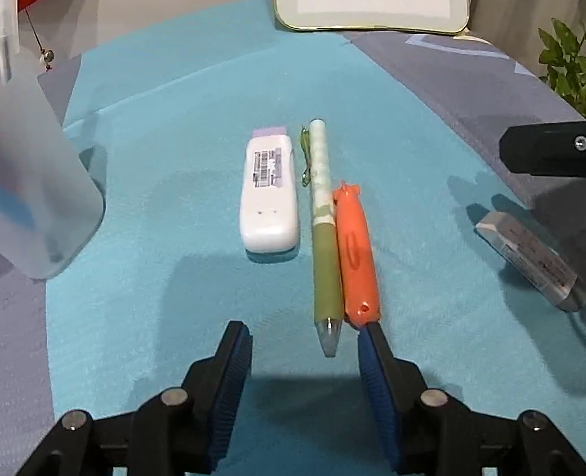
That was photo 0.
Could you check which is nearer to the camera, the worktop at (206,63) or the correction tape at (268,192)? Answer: the correction tape
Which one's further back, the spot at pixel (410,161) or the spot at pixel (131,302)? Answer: the spot at pixel (410,161)
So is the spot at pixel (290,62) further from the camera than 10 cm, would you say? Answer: yep
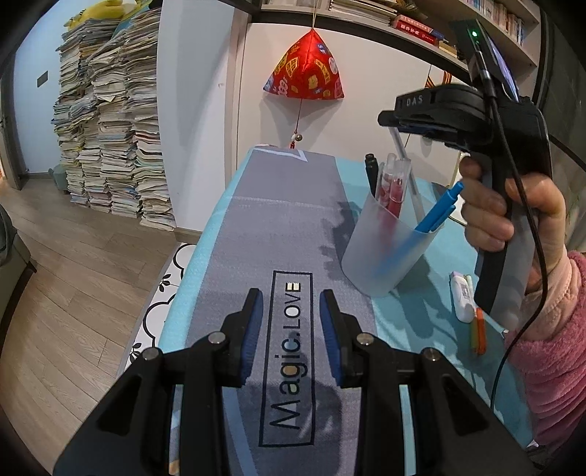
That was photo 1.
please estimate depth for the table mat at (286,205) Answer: 29.7 cm
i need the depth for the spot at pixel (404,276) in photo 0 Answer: 13.7 cm
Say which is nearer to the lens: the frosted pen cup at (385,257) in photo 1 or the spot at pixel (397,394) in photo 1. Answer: the spot at pixel (397,394) in photo 1
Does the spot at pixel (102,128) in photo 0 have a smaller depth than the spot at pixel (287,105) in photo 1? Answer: yep
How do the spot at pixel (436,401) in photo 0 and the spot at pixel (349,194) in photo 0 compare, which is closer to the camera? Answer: the spot at pixel (436,401) in photo 0
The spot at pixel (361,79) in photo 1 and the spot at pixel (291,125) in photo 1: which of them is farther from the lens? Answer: the spot at pixel (291,125) in photo 1
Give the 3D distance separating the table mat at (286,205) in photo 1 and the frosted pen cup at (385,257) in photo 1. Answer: 15.9 cm
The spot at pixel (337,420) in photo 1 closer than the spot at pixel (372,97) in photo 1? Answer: yep
